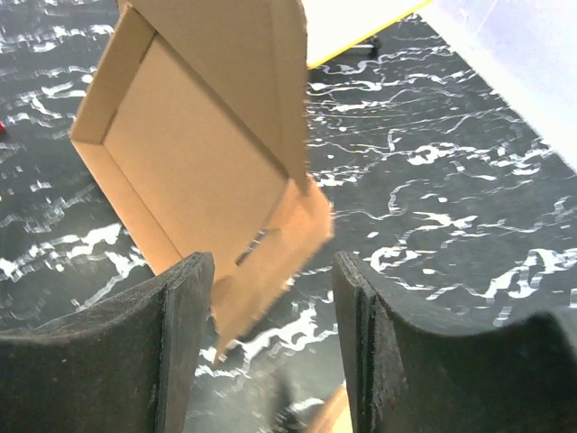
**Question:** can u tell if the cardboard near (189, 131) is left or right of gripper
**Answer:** left

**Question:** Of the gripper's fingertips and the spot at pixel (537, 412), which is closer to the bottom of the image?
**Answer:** the spot at pixel (537, 412)

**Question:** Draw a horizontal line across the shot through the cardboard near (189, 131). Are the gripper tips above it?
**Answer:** no

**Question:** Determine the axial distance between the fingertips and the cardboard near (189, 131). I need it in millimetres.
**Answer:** 149

